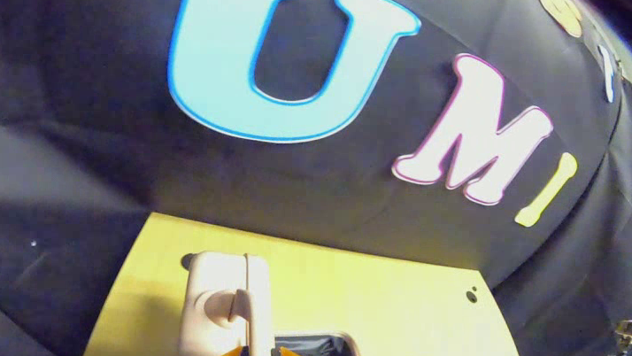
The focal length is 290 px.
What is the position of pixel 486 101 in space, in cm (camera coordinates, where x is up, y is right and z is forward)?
(17.4, 32.1, 44.6)

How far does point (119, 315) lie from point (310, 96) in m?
0.531

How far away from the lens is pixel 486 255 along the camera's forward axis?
856 mm

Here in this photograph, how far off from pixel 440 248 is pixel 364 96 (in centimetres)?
58.6

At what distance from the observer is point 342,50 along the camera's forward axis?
0.364 meters

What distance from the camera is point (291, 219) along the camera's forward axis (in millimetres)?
618

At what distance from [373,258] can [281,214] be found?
33.8 centimetres

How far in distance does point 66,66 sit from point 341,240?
70.8 centimetres

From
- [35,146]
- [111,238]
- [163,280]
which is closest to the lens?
[35,146]

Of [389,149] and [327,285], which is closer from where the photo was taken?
[389,149]

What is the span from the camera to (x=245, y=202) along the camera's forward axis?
0.565 m

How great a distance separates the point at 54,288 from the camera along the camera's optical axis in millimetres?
418

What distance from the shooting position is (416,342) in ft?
1.812

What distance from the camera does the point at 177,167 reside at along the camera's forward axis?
1.561ft

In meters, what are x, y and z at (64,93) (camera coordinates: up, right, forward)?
(0.181, -0.382, 0.305)

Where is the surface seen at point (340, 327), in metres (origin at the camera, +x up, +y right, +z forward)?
(-0.351, 0.063, 0.529)

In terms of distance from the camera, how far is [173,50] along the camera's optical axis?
318 mm

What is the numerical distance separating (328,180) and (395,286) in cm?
40.7

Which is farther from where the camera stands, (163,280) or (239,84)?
(163,280)

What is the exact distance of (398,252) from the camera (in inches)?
30.09

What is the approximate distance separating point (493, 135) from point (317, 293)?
0.547 metres

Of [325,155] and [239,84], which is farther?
[325,155]

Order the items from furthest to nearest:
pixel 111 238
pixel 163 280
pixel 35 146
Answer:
1. pixel 111 238
2. pixel 163 280
3. pixel 35 146
